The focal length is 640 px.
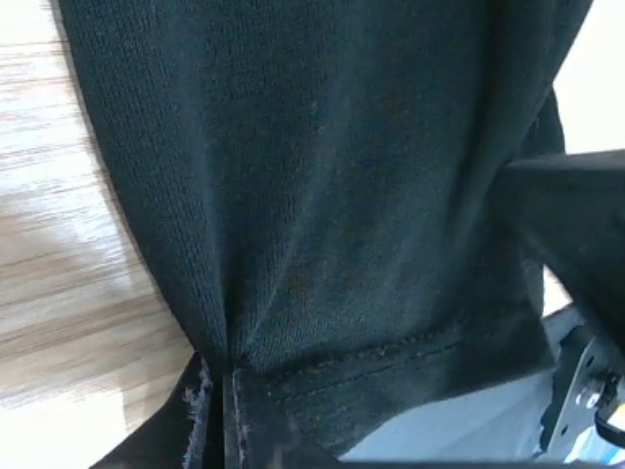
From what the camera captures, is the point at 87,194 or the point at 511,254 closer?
the point at 87,194

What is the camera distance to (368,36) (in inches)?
5.70

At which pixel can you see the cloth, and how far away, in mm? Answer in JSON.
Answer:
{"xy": [331, 144], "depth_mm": 146}

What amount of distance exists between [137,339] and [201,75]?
0.182 feet

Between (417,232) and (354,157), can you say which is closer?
(354,157)

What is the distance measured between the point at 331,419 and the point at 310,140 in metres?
0.077

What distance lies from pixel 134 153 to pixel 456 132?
91mm

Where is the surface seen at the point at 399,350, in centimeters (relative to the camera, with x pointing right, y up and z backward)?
(2.5, -3.4, -18.7)

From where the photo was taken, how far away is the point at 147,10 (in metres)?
0.108

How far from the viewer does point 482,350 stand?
0.690 feet

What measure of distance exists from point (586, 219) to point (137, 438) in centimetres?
11.3

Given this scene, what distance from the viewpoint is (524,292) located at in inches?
8.62

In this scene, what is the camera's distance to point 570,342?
0.284m

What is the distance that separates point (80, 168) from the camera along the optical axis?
11.0 cm

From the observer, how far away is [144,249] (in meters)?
0.123

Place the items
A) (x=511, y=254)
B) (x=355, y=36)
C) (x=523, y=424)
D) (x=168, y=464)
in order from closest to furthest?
(x=168, y=464) < (x=355, y=36) < (x=511, y=254) < (x=523, y=424)

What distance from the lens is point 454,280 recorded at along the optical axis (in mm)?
194

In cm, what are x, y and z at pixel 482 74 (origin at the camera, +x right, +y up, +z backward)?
(4.3, 4.0, -17.3)
